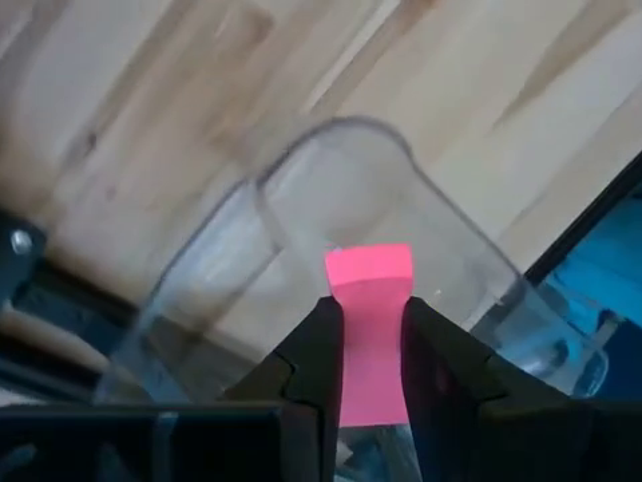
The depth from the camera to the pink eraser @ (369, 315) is 9.8 cm.
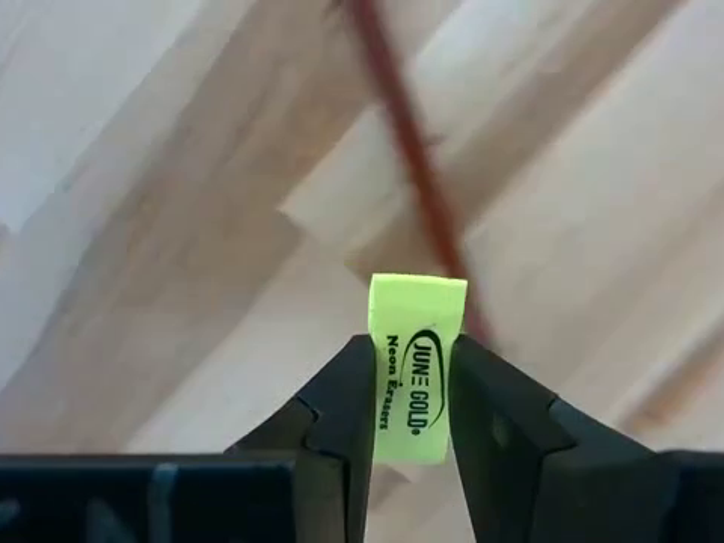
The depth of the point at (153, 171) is 12.2 cm.
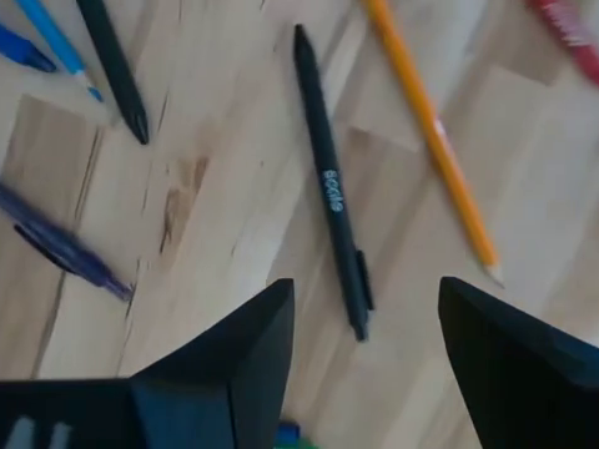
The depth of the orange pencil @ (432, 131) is 18.0 cm.
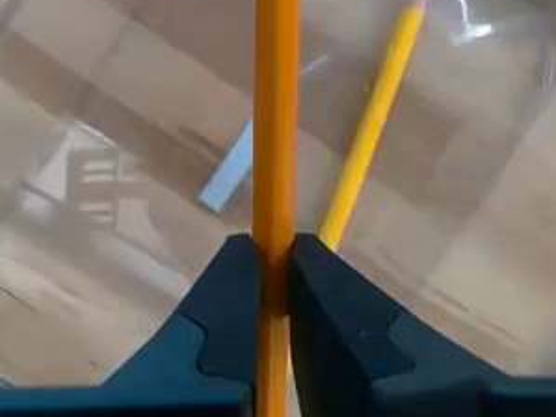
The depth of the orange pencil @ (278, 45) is 9.1 cm.
